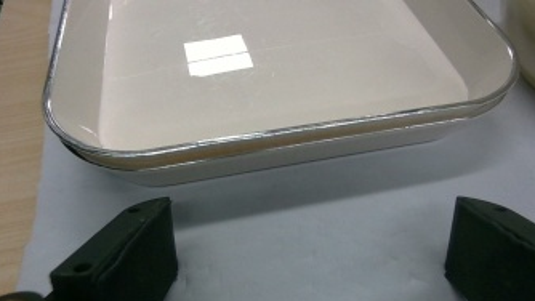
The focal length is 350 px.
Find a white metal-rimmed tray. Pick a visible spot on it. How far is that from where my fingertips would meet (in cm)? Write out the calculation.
Where the fingertips would meet: at (314, 215), depth ≈ 11.4 cm
White metal-rimmed tray: at (266, 72), depth ≈ 14.4 cm
Forward = object depth − fingertip depth = 14.4 − 11.4 = 3.0 cm
Right of the fingertips ≈ -1.7 cm
Down from the fingertips ≈ -5.7 cm
Distance = √(forward² + right² + down²) = √(3.0² + (-1.7)² + (-5.7)²) = 6.7 cm
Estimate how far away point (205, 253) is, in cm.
10.4
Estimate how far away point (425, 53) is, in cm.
15.3
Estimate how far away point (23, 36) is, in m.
0.184
